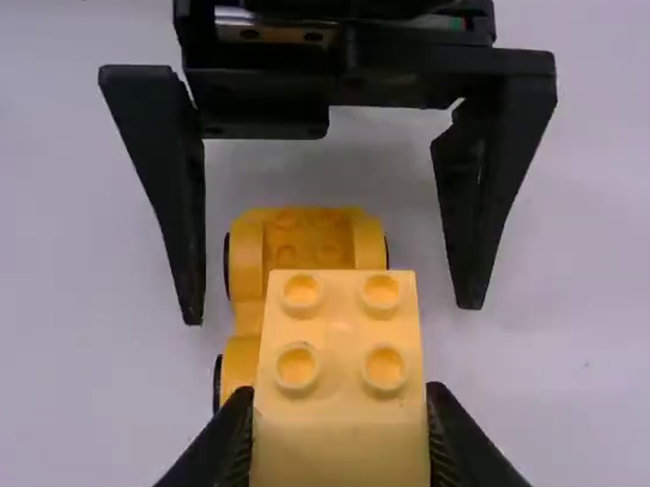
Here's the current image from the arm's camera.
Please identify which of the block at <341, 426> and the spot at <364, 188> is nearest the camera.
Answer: The block at <341, 426>
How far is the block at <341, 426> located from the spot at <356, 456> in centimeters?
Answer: Approx. 0.6 cm
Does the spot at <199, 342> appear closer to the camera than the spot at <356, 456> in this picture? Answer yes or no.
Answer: No
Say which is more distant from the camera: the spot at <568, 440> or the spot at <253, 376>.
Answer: The spot at <568, 440>
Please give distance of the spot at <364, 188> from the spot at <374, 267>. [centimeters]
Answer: Approx. 7.2 cm
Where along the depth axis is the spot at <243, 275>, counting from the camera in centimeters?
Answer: Approx. 16.1 cm
